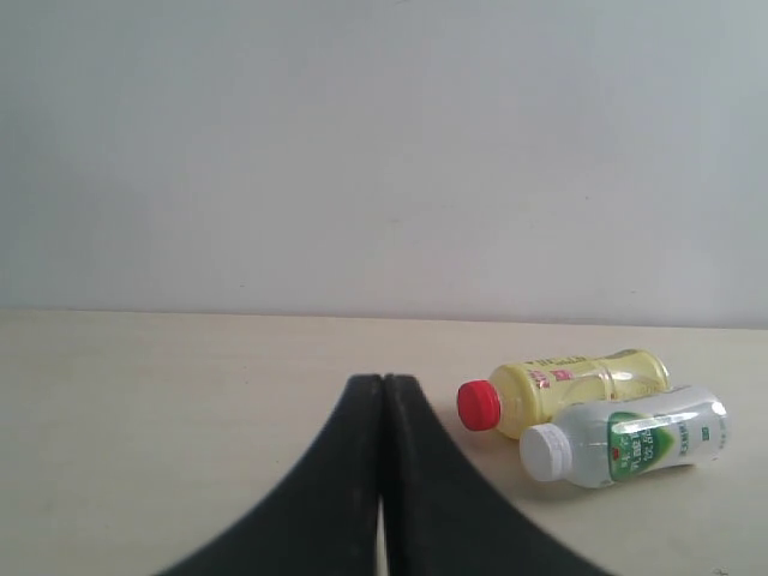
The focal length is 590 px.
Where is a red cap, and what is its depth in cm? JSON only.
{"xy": [478, 405], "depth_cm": 49.1}
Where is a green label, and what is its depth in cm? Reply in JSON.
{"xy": [641, 441], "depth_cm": 44.7}
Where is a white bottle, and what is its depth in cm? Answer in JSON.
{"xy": [595, 444], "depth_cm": 43.6}
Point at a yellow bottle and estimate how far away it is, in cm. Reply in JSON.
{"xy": [521, 396], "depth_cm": 48.9}
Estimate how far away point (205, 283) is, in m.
0.687
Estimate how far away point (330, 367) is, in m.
0.599
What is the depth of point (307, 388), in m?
0.559
